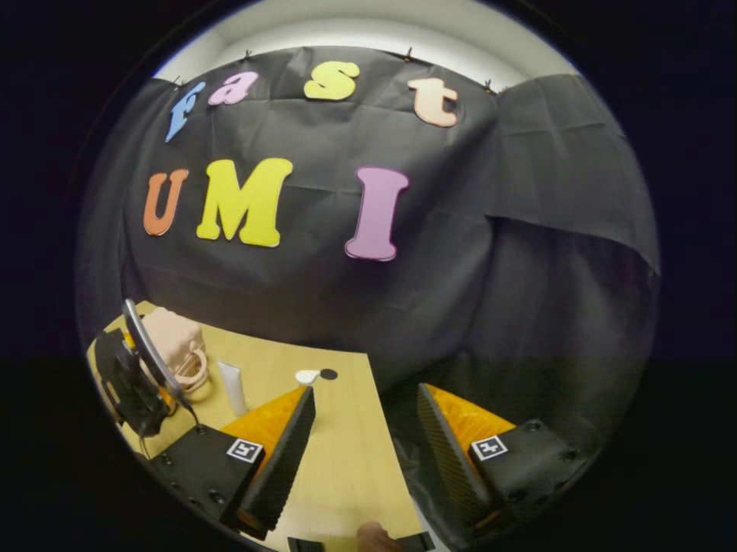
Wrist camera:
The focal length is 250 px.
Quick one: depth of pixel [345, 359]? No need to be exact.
82 cm.
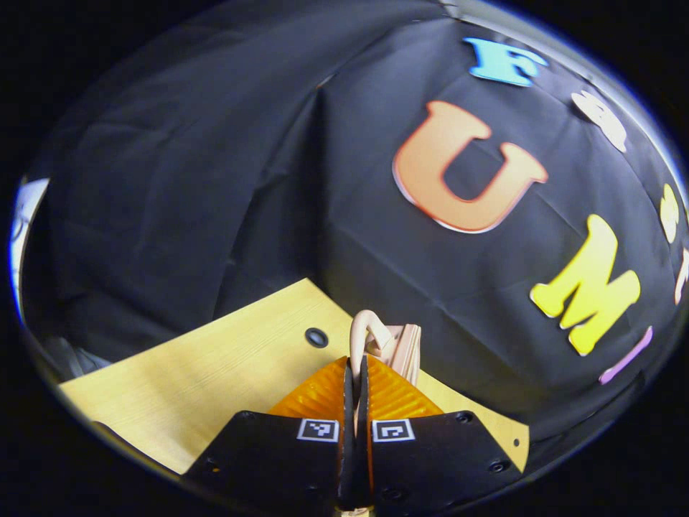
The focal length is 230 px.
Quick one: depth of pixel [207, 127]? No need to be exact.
35 cm.
